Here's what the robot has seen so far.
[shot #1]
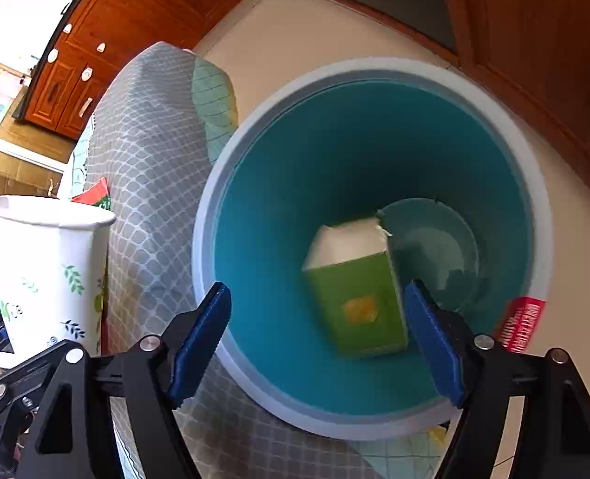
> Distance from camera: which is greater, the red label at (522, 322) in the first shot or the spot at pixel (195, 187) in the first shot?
spot at pixel (195, 187) in the first shot
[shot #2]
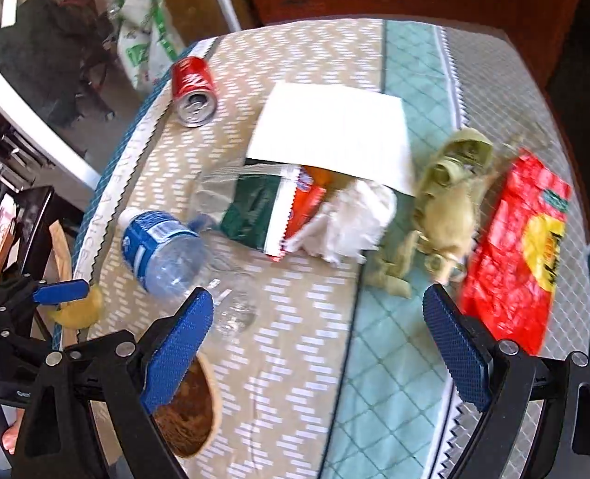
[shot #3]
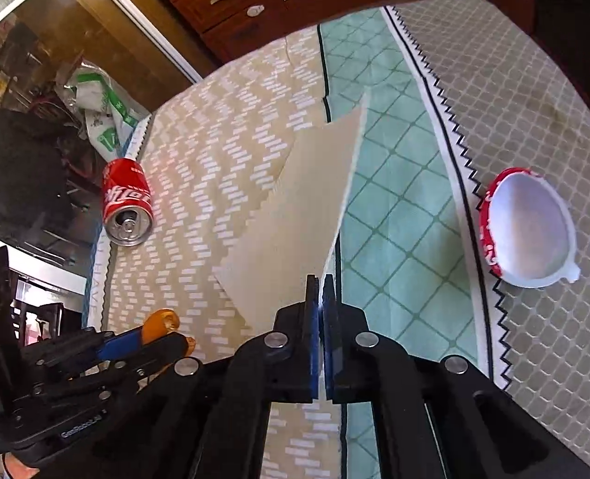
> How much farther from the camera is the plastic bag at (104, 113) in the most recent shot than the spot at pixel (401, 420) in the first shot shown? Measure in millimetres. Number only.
742
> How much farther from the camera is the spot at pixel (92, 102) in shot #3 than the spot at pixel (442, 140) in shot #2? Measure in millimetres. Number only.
531
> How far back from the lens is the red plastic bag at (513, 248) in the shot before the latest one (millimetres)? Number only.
179
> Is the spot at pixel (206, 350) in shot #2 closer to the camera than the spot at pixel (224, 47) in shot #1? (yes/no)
Yes.
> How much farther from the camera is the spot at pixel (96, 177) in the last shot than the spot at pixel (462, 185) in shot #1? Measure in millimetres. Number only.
1306
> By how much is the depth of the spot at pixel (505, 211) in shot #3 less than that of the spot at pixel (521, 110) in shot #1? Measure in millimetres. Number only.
223
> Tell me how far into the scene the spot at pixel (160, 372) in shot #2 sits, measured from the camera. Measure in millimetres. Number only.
72
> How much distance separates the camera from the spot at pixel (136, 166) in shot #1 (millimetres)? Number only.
206
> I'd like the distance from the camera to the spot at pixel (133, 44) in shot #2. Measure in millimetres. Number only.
808
